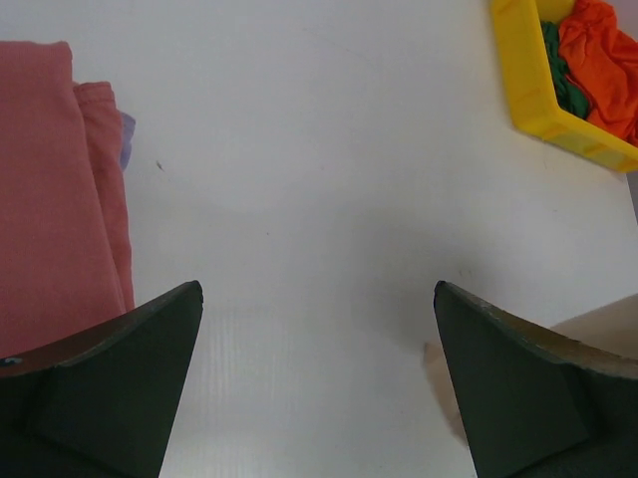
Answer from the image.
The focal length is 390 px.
distance camera to the yellow bin near (x=518, y=70): 0.53 m
nearer to lens (the spot at (x=272, y=305) / the spot at (x=537, y=226)): the spot at (x=272, y=305)
d(the yellow bin near (x=518, y=70), the spot at (x=427, y=123)): 0.21 m
z offset the spot at (x=404, y=243) from the spot at (x=62, y=96): 0.18 m
